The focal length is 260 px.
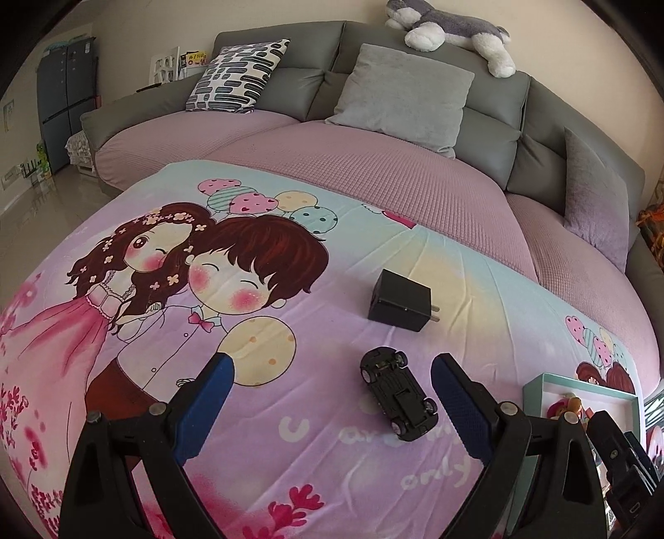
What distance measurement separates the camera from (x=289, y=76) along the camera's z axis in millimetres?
763

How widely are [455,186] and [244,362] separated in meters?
0.54

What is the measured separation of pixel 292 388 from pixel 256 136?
610 mm

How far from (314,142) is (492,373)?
0.57m

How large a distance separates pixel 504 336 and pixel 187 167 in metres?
0.56

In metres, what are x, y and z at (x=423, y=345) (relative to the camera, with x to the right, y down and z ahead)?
(0.083, 0.054, 0.214)

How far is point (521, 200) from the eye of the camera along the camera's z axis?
646 mm

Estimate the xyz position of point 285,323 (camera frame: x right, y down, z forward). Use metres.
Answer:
(-0.038, 0.032, 0.211)

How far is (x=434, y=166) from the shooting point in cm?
53.2

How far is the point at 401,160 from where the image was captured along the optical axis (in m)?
0.52

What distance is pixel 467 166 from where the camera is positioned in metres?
0.65

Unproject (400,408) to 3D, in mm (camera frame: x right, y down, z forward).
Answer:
(48, 85, 157)

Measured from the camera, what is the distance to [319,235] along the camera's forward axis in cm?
28.9

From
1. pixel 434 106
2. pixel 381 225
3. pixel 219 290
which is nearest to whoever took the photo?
pixel 219 290

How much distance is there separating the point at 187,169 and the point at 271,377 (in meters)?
0.41

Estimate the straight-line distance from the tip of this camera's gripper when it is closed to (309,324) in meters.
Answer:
0.08

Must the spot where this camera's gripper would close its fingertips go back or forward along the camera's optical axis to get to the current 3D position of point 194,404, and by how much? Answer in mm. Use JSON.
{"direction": "back", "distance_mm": 59}

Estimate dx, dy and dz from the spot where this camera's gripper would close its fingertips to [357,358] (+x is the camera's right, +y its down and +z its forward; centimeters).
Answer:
(2.2, 2.4, 6.8)

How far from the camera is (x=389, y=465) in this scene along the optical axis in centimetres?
14.5

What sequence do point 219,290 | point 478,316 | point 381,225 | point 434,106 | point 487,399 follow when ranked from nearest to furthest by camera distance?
point 487,399 < point 219,290 < point 478,316 < point 381,225 < point 434,106

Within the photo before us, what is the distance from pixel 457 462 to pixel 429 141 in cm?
75.5

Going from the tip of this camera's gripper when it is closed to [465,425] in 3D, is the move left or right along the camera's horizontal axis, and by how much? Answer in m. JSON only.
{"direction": "right", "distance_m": 0.050}

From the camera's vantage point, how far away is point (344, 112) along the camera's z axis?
2.107 ft

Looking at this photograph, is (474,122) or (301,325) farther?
(474,122)

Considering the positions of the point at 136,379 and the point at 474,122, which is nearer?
the point at 136,379

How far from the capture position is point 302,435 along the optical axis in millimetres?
155

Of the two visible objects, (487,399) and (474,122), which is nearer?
(487,399)
